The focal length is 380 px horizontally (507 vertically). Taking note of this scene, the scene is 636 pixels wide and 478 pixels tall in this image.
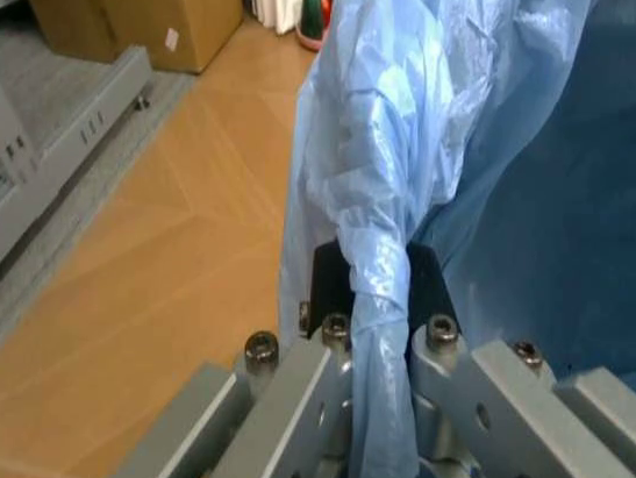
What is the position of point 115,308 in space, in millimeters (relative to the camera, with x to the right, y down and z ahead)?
(-331, 86, 630)

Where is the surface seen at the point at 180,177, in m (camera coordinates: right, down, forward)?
(-0.292, -0.099, 0.817)

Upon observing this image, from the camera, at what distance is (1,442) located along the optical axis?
516mm

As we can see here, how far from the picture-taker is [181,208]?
2.503 feet

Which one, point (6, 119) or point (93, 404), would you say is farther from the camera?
point (6, 119)

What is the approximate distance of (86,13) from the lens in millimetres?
1041

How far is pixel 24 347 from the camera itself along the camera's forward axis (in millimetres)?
596

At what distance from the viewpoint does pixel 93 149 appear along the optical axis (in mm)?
871

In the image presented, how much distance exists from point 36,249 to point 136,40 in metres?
0.545

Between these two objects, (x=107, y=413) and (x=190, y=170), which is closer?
(x=107, y=413)

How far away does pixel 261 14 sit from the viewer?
123.1 cm

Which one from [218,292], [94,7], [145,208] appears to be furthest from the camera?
[94,7]

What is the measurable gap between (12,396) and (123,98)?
21.72 inches

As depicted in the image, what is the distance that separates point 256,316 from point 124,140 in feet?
1.735

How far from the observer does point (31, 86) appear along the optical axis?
3.424ft

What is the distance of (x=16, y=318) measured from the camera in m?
0.627

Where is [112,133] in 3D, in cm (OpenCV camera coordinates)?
(-48.9, -18.9, 91.3)

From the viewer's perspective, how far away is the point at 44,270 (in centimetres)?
68.2

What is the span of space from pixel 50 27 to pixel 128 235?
713 mm

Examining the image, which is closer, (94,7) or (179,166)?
(179,166)

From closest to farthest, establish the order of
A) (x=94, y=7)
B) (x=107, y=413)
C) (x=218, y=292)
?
1. (x=107, y=413)
2. (x=218, y=292)
3. (x=94, y=7)

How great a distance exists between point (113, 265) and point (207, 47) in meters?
0.598

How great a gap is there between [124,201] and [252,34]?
64.1cm
